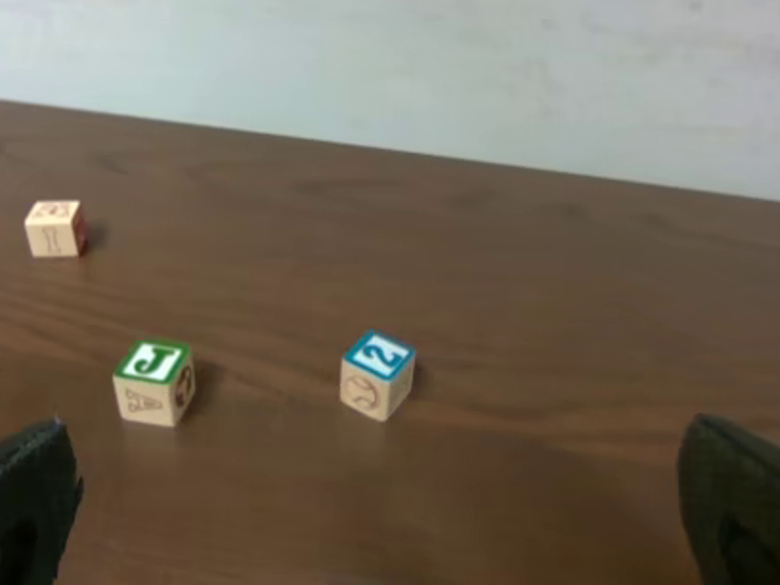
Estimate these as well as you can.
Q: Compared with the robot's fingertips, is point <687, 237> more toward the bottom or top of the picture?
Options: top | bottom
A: top
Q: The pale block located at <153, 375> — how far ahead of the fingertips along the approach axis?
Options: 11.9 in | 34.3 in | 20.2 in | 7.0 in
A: 7.0 in
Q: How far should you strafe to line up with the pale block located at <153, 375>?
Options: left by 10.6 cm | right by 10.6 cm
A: left by 10.6 cm
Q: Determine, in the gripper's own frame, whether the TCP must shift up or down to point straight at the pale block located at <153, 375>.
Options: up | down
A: down
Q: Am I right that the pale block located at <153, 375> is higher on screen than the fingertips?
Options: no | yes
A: yes
